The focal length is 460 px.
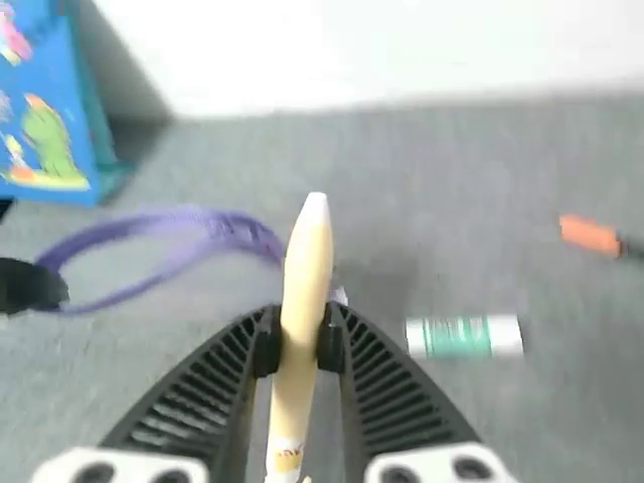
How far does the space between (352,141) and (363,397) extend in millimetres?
438

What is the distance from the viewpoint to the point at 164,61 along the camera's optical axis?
54.2cm

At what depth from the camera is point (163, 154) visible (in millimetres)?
610

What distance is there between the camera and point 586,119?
16.27 inches

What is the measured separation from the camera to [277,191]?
0.512 m

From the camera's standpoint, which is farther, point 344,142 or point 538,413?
point 344,142

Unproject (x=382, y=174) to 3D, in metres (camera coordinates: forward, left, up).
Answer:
(0.472, -0.069, 0.064)

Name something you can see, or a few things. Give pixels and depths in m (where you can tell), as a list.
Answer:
- green-and-white stick (463, 337): 0.350 m
- pen (303, 292): 0.118 m
- blue printed box (45, 101)

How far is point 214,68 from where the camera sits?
1.756 ft

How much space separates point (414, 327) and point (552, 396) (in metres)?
0.107

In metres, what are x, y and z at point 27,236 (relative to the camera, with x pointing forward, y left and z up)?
(0.546, 0.343, 0.000)

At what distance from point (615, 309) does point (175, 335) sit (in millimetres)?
353

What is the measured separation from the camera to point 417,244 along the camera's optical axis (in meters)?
0.417

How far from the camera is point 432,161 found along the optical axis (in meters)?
0.456

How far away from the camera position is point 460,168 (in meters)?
0.439

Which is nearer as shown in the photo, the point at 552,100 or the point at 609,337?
the point at 609,337
